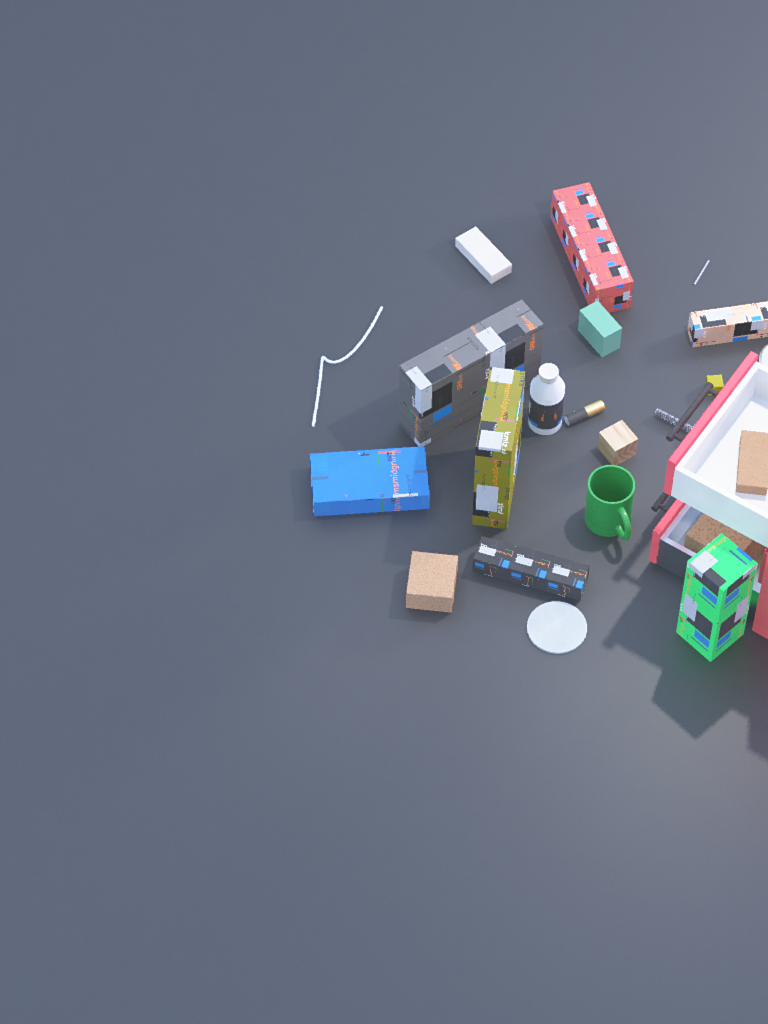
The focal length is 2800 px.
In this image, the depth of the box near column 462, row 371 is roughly 4.3 meters.
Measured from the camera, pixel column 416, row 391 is 4.3 meters away.
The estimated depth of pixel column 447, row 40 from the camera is 4.9 meters.
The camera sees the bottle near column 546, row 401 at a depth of 4.3 meters.
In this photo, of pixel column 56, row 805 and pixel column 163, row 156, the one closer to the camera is pixel column 56, row 805.
